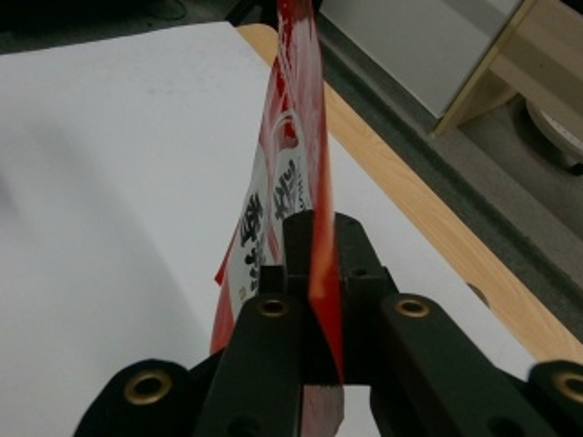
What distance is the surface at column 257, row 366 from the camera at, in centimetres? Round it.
Somewhere near 6 cm.
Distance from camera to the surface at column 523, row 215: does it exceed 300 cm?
no
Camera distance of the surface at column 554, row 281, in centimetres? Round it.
Around 129 cm.
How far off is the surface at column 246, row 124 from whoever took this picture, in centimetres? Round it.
The surface at column 246, row 124 sits about 51 cm away.
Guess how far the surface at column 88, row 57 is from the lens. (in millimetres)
Depth: 511 mm.
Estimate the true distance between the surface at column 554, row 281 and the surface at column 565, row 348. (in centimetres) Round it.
Just about 100 cm.
